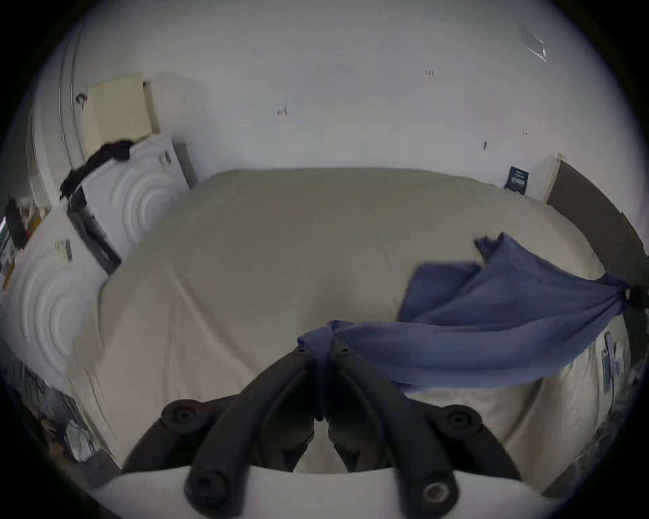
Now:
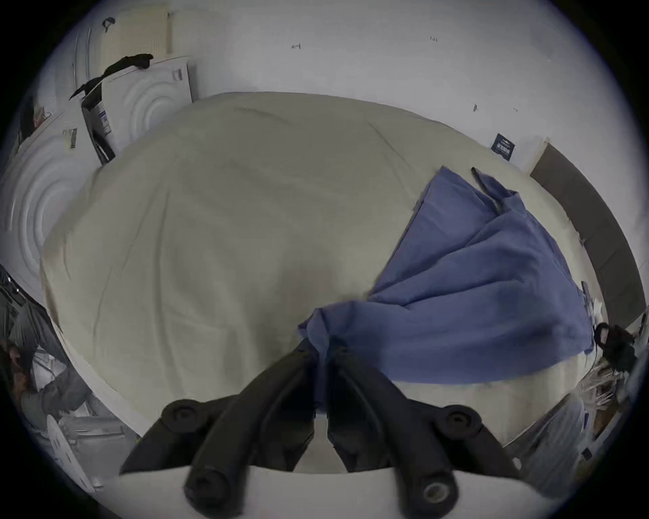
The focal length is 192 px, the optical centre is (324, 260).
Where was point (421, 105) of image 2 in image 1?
[427, 156]
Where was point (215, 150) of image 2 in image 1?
[203, 338]
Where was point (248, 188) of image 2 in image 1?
hidden
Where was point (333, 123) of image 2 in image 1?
[328, 261]
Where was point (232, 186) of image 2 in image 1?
hidden
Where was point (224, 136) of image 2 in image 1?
[209, 304]
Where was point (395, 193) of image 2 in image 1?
hidden
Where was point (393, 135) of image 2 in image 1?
[402, 263]
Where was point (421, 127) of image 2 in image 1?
[433, 207]
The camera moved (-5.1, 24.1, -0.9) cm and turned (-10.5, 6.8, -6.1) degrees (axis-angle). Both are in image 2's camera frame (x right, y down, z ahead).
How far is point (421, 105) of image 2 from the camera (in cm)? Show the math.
Same point in image 1: (427, 156)
Lens distortion: too large to triangulate
Depth ~ 69.3 cm
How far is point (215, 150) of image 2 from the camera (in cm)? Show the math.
Same point in image 1: (203, 338)
Lens distortion: too large to triangulate
Depth ~ 25.3 cm
